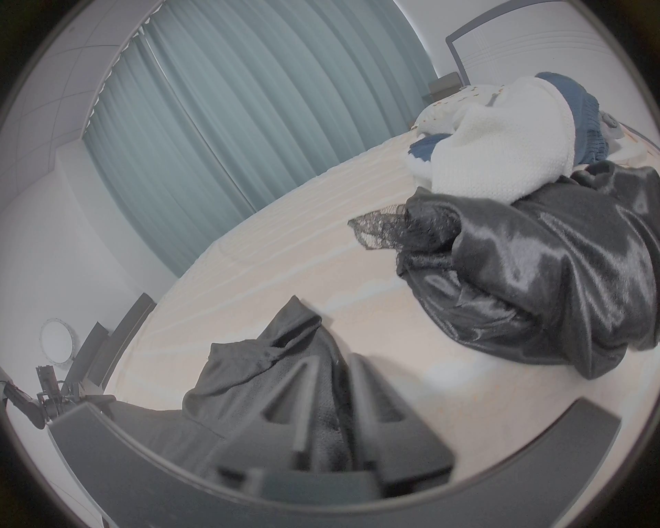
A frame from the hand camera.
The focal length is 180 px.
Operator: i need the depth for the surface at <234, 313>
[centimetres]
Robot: About 23.0 cm.
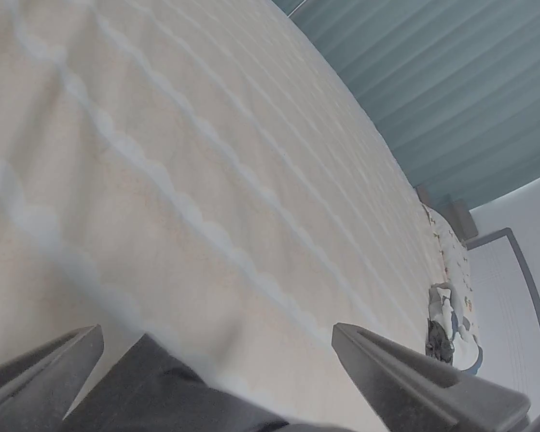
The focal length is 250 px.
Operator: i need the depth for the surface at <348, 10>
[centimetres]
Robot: About 108.9 cm.
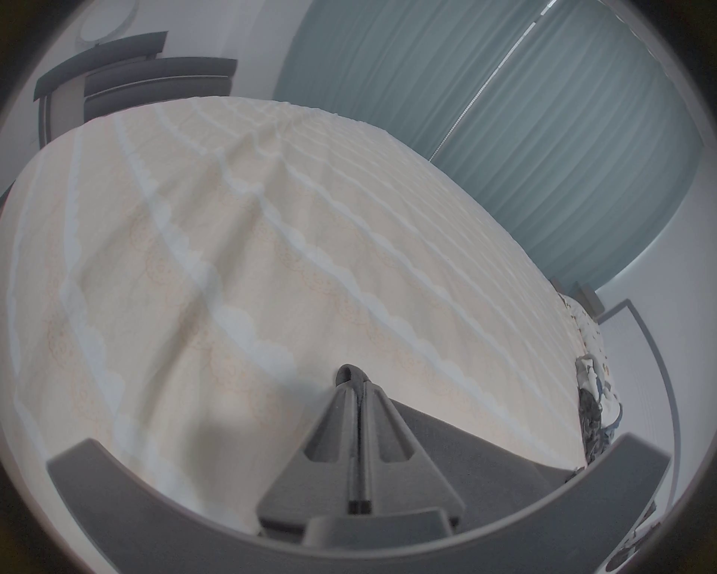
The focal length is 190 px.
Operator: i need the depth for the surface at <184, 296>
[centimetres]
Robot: About 8.3 cm.
